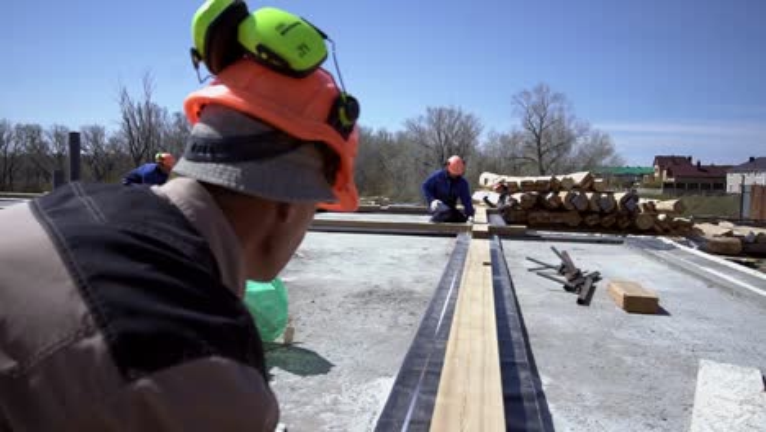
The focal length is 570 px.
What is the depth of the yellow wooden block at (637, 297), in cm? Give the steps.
Edges: (609, 294), (659, 299)
Real size ≈ 38.1 cm
Size in pixels = √((659 - 609)² + (299 - 294)²) = 50 px
Distance from the camera = focal length × real size / size in pixels = 570 × 38.1 / 50 = 434.3 cm
